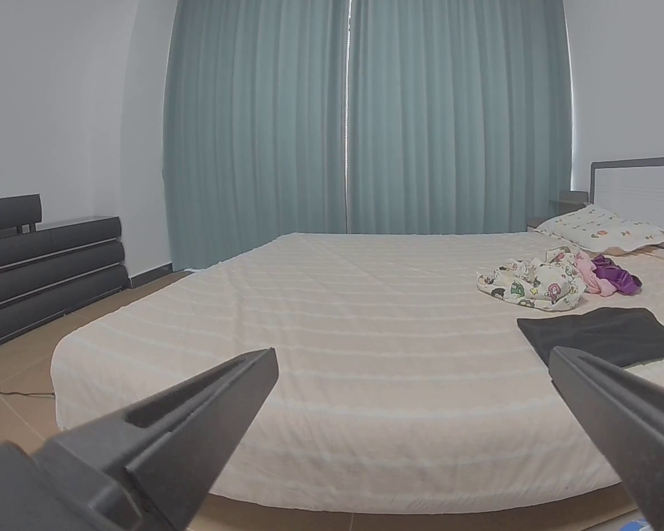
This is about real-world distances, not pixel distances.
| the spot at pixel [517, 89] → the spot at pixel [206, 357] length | 228.0 centimetres |
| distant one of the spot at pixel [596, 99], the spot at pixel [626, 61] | The spot at pixel [596, 99] |
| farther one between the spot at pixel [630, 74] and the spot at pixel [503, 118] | The spot at pixel [503, 118] |
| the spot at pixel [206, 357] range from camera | 57.6 centimetres |
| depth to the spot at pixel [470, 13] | 145.2 centimetres |
